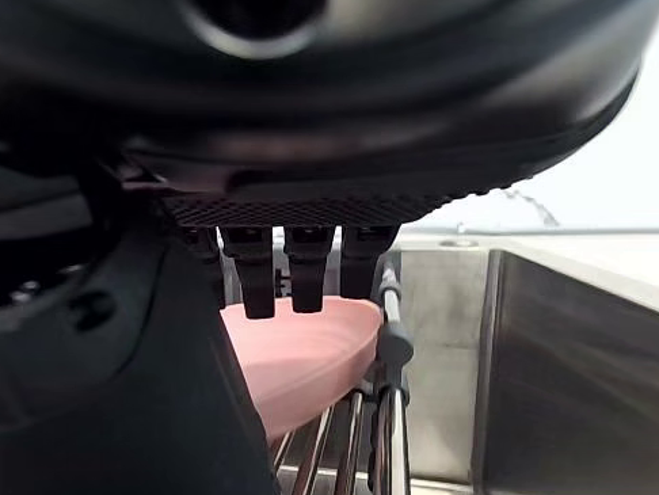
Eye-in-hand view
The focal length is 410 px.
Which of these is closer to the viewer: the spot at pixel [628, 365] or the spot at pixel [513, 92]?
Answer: The spot at pixel [513, 92].
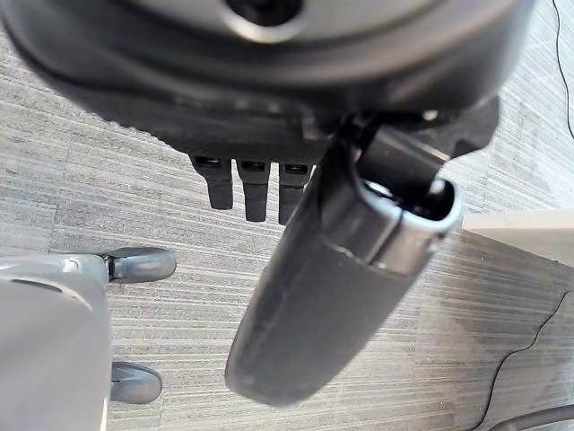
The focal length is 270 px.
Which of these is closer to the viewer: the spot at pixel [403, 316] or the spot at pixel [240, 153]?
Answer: The spot at pixel [240, 153].
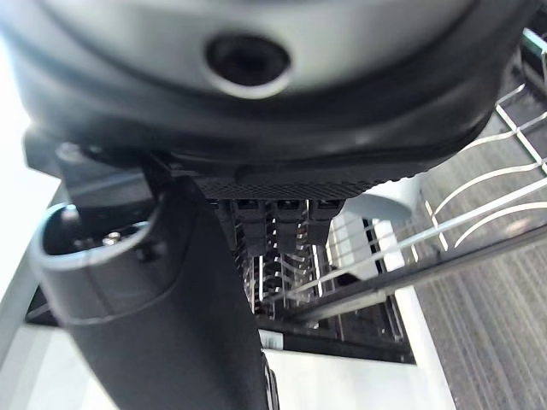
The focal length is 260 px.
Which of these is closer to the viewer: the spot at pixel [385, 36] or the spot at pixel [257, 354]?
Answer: The spot at pixel [385, 36].
